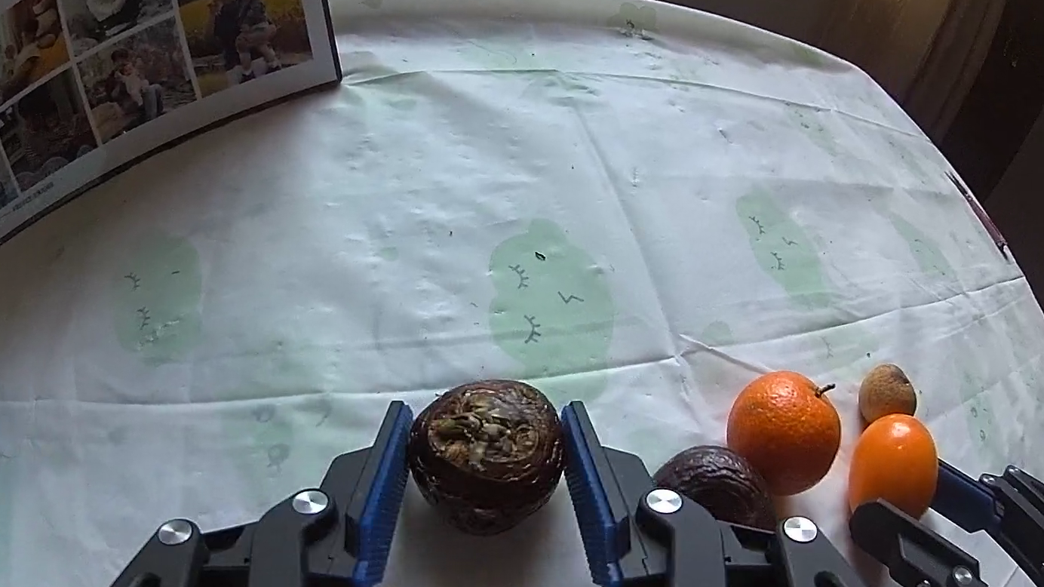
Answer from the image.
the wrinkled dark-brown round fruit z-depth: 102 mm.
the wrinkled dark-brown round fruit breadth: 39 mm.
